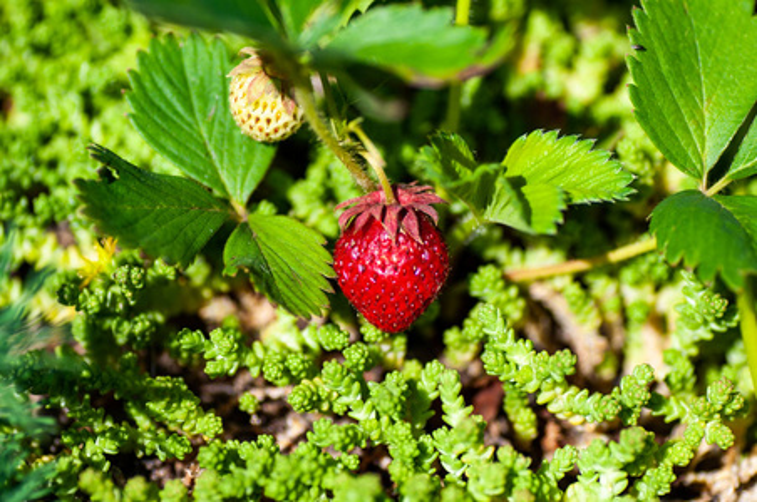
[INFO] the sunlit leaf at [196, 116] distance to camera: 197 mm.
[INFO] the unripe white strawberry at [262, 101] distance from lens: 180 mm.
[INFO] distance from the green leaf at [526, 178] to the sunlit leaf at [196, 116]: 62 mm.
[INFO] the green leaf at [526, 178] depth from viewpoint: 183 mm.
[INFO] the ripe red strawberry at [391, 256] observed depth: 175 mm.
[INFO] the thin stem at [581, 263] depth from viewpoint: 207 mm.
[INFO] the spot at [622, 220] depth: 221 mm.
